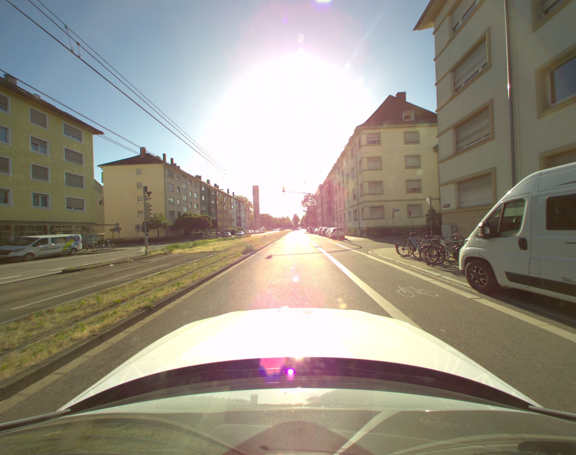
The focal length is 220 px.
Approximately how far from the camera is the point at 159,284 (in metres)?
6.17

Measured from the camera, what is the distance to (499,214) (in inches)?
171

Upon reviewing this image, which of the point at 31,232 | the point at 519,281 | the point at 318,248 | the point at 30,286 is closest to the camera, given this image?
the point at 519,281

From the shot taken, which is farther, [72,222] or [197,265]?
[72,222]

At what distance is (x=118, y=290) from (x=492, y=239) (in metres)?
9.02

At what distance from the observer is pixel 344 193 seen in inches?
1508

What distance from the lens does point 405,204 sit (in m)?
27.3

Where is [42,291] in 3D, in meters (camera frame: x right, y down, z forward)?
(-7.15, 1.84, 6.16)

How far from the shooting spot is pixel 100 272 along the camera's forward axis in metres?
8.88

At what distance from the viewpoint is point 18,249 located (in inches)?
657

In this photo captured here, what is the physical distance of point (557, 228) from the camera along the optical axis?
3.28 meters

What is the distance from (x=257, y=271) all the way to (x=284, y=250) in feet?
23.6

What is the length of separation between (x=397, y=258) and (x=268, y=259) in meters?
5.97

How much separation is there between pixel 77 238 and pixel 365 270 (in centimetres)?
2740

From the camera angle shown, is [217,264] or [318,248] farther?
[318,248]

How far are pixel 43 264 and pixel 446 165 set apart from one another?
89.3 ft

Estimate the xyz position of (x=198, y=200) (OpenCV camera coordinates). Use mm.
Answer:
(-25239, -6759, 58128)

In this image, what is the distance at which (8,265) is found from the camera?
1555 cm

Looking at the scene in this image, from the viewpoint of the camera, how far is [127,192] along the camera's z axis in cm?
4302

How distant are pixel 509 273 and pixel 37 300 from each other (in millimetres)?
10486

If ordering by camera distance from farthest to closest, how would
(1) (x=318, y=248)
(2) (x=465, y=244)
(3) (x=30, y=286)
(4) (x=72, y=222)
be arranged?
(4) (x=72, y=222), (1) (x=318, y=248), (3) (x=30, y=286), (2) (x=465, y=244)

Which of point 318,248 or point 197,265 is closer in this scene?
point 197,265

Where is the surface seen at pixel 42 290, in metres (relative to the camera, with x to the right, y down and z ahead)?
(-7.22, 1.83, 6.24)
